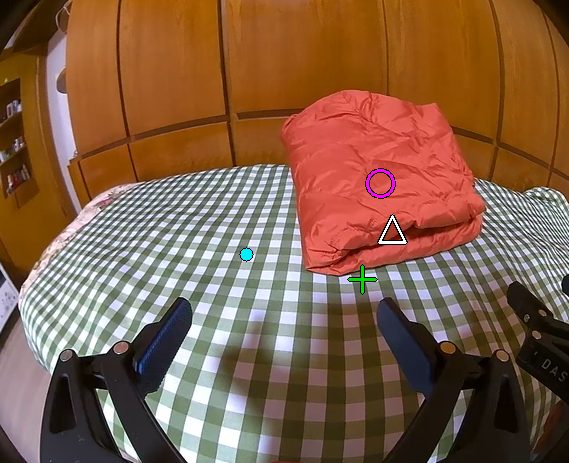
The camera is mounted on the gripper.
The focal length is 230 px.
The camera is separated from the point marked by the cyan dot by twenty-seven centimetres.
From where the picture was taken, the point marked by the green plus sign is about twenty-three centimetres away.
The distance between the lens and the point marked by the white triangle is twenty centimetres.
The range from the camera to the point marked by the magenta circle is twenty-two centimetres.
